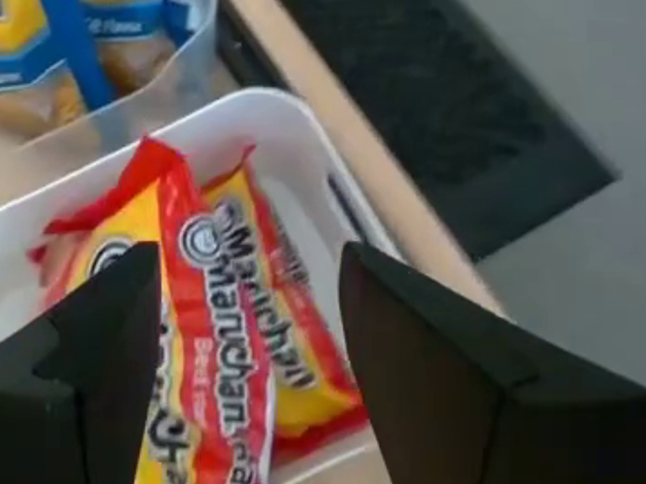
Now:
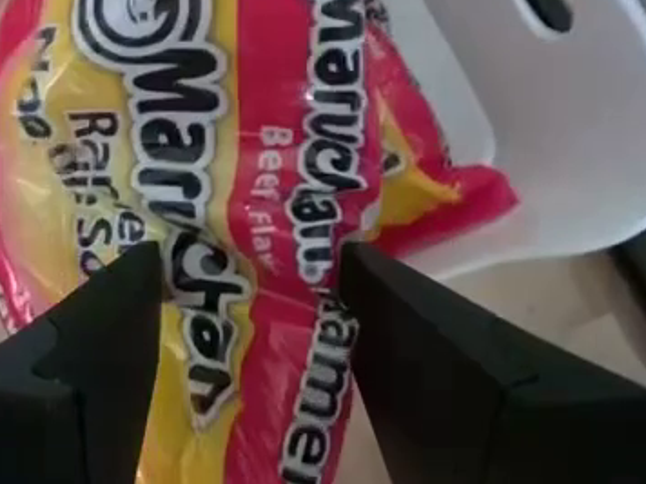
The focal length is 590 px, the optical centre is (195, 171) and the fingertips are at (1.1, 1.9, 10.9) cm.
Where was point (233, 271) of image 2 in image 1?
[185, 435]
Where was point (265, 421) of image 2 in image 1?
out of view
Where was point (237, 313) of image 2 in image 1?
[187, 463]
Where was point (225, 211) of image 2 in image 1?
[179, 396]
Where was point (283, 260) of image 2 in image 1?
[212, 423]
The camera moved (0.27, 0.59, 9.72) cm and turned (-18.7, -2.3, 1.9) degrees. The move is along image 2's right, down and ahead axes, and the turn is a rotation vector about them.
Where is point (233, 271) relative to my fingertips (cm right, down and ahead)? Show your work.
In image 1: (185, 435)
Lens distortion: too large to triangulate
Depth by eye: about 9.8 cm
Right of the camera = (x - centre x) * depth / focal length = (233 - 195) * 9.8 / 590 = 0.6 cm
Down from the camera = (y - centre y) * depth / focal length = (271 - 171) * 9.8 / 590 = 1.7 cm
Offset = (right, down, depth) - fingertips = (0.6, 1.7, 9.8) - (1.1, 1.9, 10.9) = (-0.5, -0.2, -1.1) cm
Would closing now pinch that exact spot? yes
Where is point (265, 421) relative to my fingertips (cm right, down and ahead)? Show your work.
In image 1: out of view, so can't triangulate
Depth by eye: about 9.4 cm
Right of the camera = (x - centre x) * depth / focal length = (265 - 195) * 9.4 / 590 = 1.1 cm
Down from the camera = (y - centre y) * depth / focal length = (421 - 171) * 9.4 / 590 = 4.0 cm
Offset = (right, down, depth) - fingertips = (1.1, 4.0, 9.4) - (1.1, 1.9, 10.9) = (0.0, 2.1, -1.5) cm
Would closing now pinch that exact spot? maybe
